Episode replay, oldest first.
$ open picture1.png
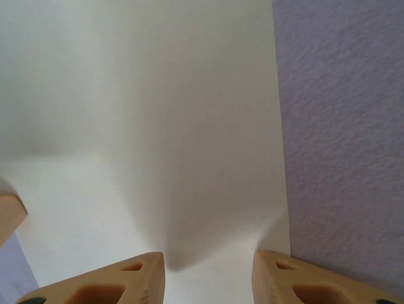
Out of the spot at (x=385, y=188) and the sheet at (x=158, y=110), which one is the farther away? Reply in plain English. The sheet at (x=158, y=110).
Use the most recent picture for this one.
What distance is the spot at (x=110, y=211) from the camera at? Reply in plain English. The spot at (x=110, y=211) sits about 13.0cm away.
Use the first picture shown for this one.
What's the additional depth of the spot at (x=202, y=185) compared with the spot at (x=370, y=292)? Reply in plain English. by 2.9cm
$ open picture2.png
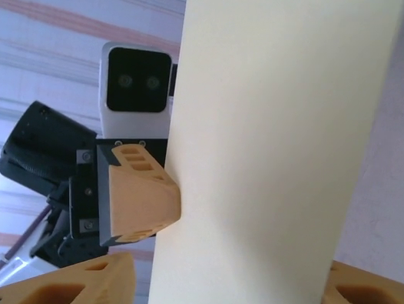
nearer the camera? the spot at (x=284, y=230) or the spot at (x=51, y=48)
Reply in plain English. Should be the spot at (x=284, y=230).
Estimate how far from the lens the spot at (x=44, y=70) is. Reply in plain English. I'd estimate 63.5cm.
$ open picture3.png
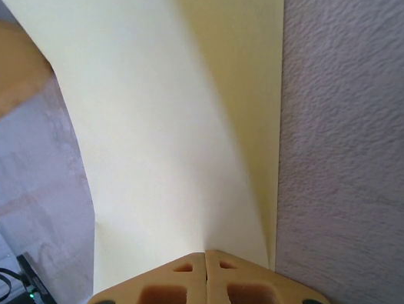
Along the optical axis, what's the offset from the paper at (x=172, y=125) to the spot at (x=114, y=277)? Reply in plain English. The spot at (x=114, y=277) is 9.1cm farther back.
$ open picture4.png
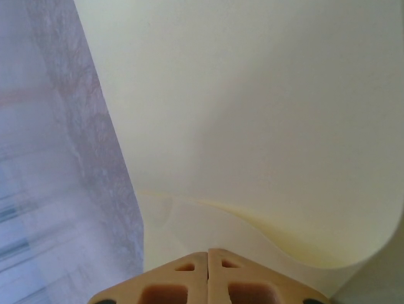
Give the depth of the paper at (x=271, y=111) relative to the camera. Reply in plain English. Roughly 6.0cm from the viewpoint.
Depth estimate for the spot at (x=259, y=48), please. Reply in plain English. Estimated at 5.8cm.
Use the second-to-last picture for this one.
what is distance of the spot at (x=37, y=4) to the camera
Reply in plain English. It's about 10.8cm away.
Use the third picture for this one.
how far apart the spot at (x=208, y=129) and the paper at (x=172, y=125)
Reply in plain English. It's about 1.3cm.
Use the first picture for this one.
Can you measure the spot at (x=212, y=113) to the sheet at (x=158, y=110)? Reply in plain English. It's about 2.0cm.
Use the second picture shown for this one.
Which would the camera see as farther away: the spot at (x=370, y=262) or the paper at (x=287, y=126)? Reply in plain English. The spot at (x=370, y=262) is the more distant one.
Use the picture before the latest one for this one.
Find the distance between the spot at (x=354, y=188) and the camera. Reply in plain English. About 4.9cm from the camera.
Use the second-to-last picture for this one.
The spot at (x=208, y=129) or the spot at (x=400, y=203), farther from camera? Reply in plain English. The spot at (x=208, y=129).
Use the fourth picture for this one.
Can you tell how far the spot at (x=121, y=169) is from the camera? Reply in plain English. About 12.7cm.
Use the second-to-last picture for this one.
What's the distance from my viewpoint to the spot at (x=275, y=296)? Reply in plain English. About 6.7cm.
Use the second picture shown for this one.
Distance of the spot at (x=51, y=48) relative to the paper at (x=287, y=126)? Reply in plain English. About 67.6cm apart.
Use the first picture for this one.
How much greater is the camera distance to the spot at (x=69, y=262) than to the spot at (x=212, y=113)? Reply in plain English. I'd say 9.4cm.
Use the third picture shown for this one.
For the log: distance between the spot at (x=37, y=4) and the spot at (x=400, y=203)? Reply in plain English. Approximately 12.4cm.
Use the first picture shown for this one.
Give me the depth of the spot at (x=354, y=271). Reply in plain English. It's about 7.6cm away.
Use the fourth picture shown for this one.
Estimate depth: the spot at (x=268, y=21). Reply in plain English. Somewhere near 5.5cm.
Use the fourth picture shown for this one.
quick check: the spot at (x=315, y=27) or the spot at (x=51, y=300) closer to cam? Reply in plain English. Looks like the spot at (x=315, y=27).
